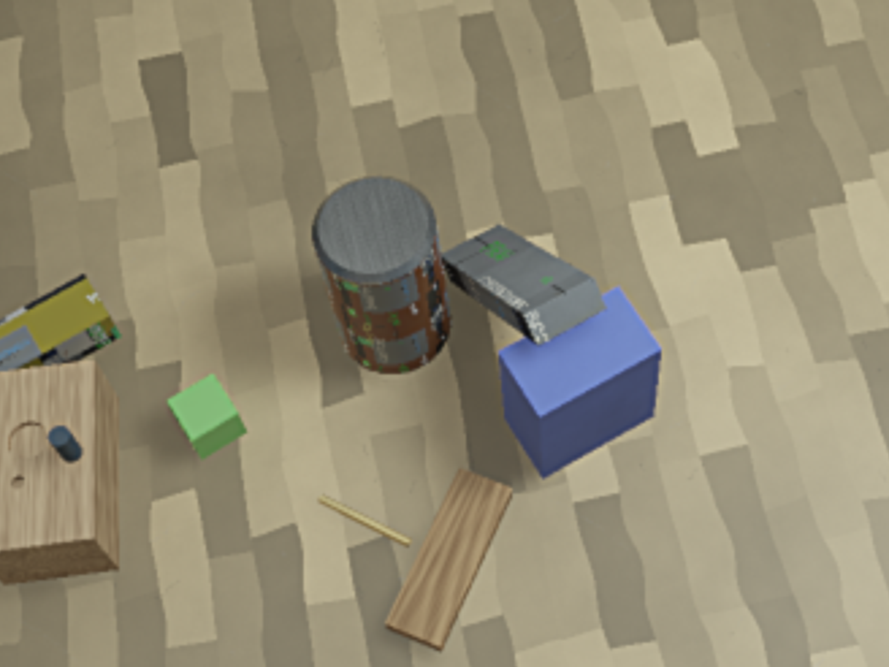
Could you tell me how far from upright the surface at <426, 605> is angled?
90°
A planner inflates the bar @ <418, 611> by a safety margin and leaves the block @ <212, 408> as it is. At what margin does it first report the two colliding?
4.8 in
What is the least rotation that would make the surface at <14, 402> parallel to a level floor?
0°
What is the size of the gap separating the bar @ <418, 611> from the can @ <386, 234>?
2.7 in
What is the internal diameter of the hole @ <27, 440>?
0.8 in
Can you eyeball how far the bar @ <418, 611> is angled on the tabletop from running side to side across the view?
65°
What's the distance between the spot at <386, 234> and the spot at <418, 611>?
8.0 in
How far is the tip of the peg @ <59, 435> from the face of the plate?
1.0 in
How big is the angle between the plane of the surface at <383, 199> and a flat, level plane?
0°
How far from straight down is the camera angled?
26°
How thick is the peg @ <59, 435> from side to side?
0.5 in
